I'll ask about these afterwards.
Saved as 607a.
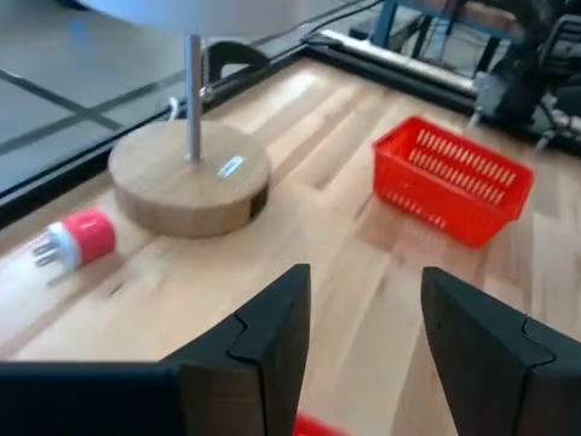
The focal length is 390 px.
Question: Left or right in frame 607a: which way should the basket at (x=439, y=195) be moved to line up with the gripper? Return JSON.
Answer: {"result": "left"}

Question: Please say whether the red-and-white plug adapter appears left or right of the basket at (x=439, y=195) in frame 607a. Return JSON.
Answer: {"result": "left"}

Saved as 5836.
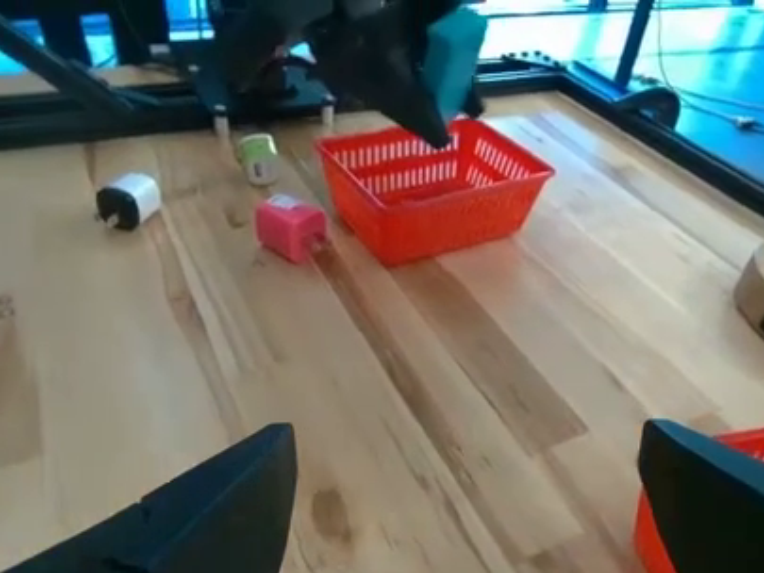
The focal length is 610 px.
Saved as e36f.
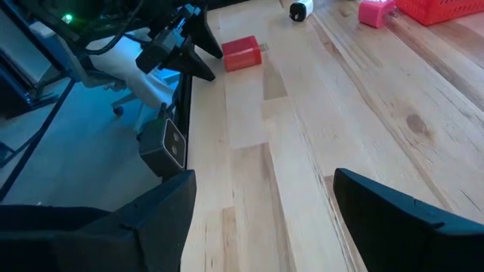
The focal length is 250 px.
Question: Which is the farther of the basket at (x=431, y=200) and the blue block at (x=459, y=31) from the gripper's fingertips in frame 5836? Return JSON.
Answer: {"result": "basket"}

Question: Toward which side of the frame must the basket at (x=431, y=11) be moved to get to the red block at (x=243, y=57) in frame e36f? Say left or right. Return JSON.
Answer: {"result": "left"}

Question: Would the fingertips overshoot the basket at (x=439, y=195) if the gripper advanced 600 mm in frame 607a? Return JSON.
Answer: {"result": true}

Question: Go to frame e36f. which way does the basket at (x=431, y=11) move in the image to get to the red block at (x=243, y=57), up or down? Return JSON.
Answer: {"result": "down"}

